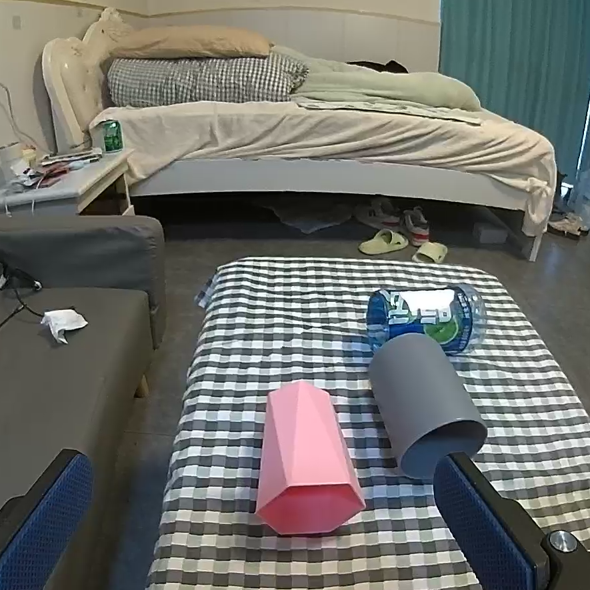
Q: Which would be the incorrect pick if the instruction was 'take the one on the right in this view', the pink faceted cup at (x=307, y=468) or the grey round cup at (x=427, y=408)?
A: The pink faceted cup
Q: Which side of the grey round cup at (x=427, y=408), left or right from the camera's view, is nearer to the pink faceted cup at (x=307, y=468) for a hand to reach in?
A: Left
